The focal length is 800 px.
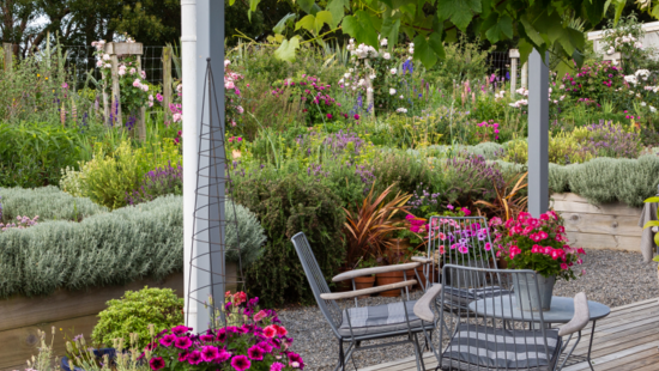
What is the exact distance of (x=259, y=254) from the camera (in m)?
4.86

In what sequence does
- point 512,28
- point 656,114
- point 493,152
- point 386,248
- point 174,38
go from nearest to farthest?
point 512,28, point 386,248, point 493,152, point 656,114, point 174,38

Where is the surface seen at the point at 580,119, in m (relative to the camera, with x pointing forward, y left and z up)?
(10.59, -3.34, 0.89)

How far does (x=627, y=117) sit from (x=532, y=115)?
20.3 ft

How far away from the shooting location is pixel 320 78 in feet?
30.9

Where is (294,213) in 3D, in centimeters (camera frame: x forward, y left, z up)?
(527, 23, -18)

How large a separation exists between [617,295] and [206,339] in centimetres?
375

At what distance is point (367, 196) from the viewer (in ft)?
19.8

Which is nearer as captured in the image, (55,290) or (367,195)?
(55,290)

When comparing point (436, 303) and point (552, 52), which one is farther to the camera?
point (436, 303)

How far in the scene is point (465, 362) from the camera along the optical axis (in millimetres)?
2867

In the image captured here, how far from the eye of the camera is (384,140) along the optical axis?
8312 millimetres

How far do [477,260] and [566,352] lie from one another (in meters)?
0.69

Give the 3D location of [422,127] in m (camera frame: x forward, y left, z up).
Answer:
(9.08, -1.06, 0.67)

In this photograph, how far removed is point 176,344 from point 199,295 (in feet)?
1.21

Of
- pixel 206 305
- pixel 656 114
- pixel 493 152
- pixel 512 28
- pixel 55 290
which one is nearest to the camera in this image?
pixel 512 28

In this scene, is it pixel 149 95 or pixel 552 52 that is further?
pixel 149 95

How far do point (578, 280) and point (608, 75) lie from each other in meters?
6.32

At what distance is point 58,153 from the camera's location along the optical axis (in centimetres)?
644

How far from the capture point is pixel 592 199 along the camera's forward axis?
7414 millimetres

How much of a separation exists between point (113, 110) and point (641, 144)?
5735 mm

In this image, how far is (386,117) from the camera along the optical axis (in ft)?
31.2

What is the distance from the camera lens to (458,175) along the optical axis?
6.73 meters
